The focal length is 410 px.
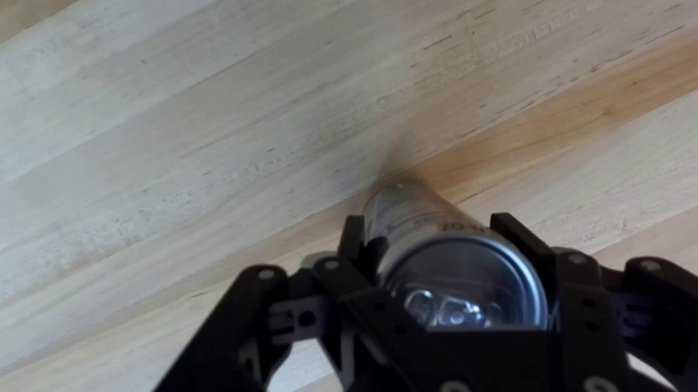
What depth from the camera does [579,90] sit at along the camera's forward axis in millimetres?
244

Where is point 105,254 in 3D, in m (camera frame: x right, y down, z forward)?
(-0.153, 0.037, 0.259)

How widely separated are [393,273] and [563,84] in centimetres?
18.8

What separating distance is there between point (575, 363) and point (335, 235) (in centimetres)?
18.9

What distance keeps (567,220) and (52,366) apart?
1.137ft

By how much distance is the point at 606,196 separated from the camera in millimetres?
255

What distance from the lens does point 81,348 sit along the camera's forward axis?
269mm

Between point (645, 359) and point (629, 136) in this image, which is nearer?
point (645, 359)

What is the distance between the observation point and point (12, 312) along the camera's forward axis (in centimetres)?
26.5

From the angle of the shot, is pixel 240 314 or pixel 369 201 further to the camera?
pixel 369 201

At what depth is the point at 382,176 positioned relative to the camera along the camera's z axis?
25.2cm

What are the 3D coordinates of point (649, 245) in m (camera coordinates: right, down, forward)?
(0.191, 0.031, 0.260)

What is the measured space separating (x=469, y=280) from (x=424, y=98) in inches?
5.80

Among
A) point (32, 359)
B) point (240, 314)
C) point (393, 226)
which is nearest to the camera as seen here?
point (240, 314)

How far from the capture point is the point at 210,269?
0.856 ft

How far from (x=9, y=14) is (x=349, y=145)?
0.207m

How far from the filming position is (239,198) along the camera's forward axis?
253 mm

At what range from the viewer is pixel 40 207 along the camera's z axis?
0.253 m

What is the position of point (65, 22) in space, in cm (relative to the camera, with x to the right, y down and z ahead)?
(-16.2, -9.9, 23.6)

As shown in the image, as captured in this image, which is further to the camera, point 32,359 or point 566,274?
point 32,359

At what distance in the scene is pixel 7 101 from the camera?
24.3 cm

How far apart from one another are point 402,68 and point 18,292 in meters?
0.277

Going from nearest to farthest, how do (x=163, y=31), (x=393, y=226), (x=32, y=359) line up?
(x=393, y=226), (x=163, y=31), (x=32, y=359)
